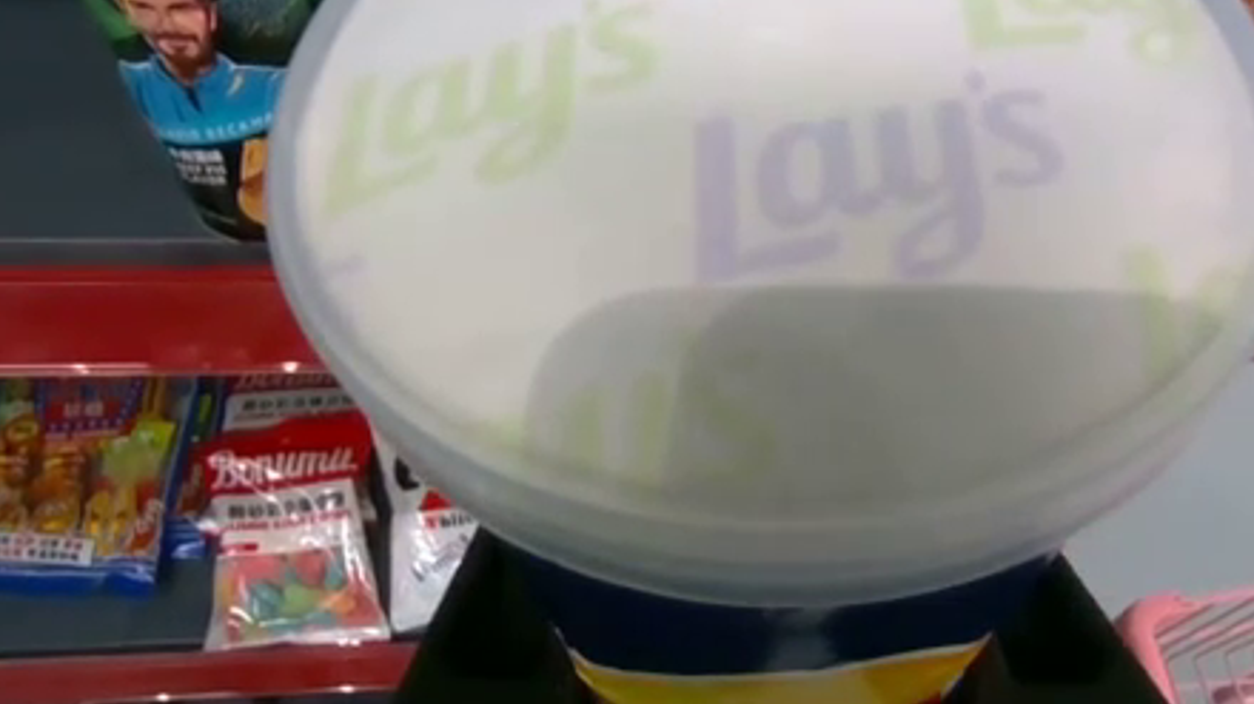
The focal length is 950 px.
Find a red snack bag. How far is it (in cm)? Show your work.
Location: (289, 514)
Endpoints: (286, 423), (296, 642)
Span in pixels = √((296 − 286)² + (642 − 423)²) = 219 px
Physical span ≈ 16.4 cm
Depth = focal length × physical span ÷ span in pixels = 950 × 16.4 ÷ 219 = 71.1 cm
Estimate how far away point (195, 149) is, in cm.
29.2
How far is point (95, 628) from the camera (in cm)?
67.3
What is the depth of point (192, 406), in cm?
73.9
